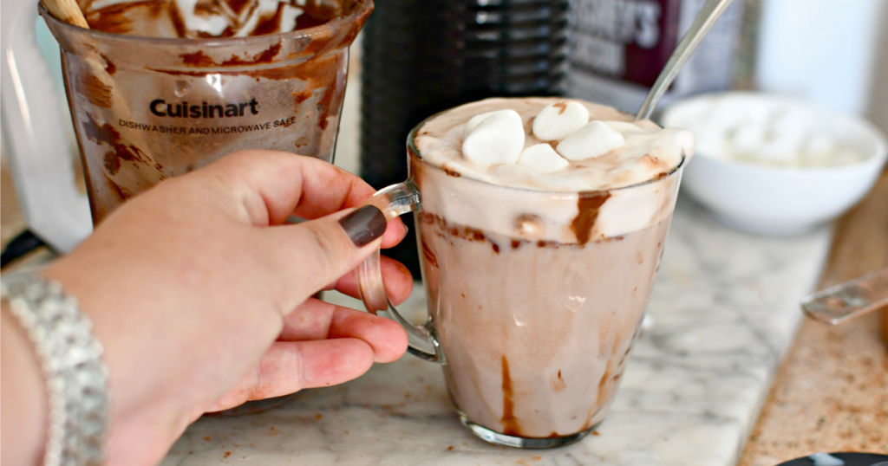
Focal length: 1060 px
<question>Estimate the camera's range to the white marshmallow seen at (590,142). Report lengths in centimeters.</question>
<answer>Close to 36.0 centimeters.</answer>
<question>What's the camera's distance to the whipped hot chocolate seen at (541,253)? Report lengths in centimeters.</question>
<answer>Depth: 35.2 centimeters.</answer>
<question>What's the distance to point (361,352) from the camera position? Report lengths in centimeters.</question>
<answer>37.9 centimeters, roughly.</answer>
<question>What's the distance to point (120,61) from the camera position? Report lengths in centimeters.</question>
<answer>It's about 35.6 centimeters away.</answer>
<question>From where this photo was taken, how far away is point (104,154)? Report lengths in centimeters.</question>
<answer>It's roughly 38.3 centimeters from the lens.</answer>
